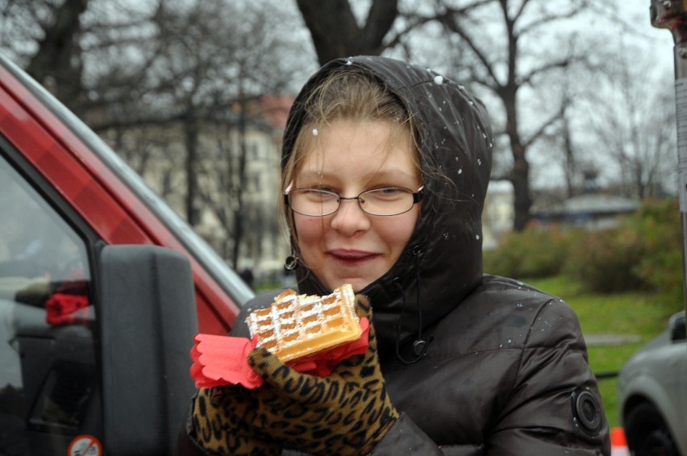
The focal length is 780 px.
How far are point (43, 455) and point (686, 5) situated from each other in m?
1.66

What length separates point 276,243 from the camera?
120ft

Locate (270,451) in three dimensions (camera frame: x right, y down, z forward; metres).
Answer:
(-0.12, 0.38, 1.32)

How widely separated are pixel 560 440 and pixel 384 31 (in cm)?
657

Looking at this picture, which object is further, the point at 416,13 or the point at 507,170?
the point at 507,170

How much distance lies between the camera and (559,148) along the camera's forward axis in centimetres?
2858

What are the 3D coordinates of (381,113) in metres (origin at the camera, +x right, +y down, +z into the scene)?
(0.07, -0.22, 1.52)

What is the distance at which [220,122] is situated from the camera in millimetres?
16562

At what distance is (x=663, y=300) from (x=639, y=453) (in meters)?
5.79

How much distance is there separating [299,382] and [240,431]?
0.62 feet

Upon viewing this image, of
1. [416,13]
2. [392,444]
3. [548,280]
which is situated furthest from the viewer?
[548,280]

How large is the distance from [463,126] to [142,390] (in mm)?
797

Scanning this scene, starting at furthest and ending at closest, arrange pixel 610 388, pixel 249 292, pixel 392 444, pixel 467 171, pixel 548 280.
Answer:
pixel 548 280
pixel 610 388
pixel 249 292
pixel 467 171
pixel 392 444

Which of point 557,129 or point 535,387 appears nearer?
point 535,387

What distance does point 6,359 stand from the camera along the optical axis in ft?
5.30

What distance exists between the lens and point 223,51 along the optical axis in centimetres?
1561

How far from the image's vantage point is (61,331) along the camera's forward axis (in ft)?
5.45

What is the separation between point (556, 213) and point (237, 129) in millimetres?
17676

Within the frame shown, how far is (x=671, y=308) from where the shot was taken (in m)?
9.92

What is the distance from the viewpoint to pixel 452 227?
149cm

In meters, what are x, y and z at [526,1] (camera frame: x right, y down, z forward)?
(3.11, -3.85, 13.23)

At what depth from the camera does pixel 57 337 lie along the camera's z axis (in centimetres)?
166

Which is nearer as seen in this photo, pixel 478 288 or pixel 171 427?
pixel 171 427
